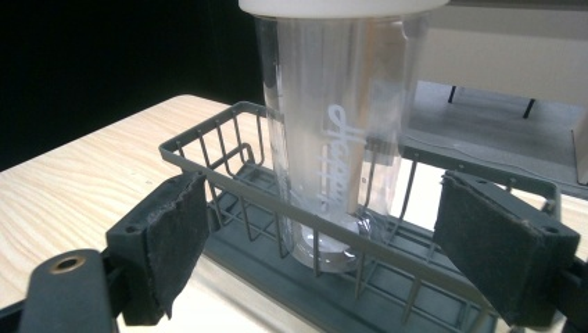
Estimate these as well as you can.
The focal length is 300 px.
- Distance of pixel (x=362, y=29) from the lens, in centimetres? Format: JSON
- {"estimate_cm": 10.5}
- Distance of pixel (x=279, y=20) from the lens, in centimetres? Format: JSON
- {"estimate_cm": 11.5}
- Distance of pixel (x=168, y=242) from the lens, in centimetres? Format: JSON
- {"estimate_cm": 7.2}
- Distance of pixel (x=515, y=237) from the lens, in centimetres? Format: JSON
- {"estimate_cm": 6.8}
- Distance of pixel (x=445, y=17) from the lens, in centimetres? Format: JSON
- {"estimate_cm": 119.9}
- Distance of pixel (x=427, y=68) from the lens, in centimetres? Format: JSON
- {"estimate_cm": 133.2}
